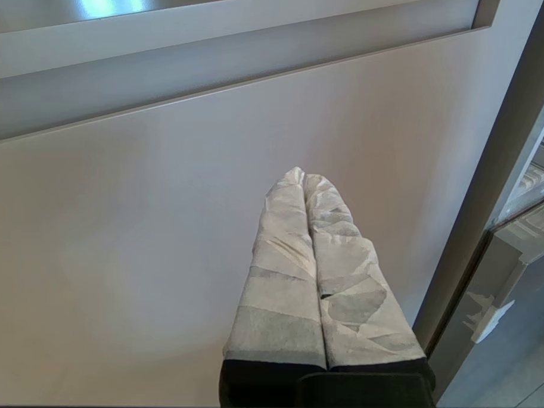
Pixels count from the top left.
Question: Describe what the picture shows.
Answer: A gripper with two closed fingers wrapped in wrinkled whitish tape points toward a smooth, pale panel with a recessed strip along its top, with a grey edge and part of another object at the right.

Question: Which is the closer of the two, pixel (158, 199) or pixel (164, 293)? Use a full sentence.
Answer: Of pixel (158, 199) and pixel (164, 293), nearest the camera position is pixel (158, 199).

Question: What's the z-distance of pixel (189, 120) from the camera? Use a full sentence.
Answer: Looking through the camera, pixel (189, 120) is about 241 mm away.

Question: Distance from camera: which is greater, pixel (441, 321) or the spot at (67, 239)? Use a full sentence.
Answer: Of the two, pixel (441, 321) and the spot at (67, 239), the farther is pixel (441, 321).

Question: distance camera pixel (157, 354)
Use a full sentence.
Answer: The distance from the camera to pixel (157, 354) is 353 mm.

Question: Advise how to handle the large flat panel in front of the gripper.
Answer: Approach it slowly and press only lightly, so its smooth surface doesn't get scratched.

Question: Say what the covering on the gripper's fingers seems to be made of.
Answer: Wrinkled whitish tape

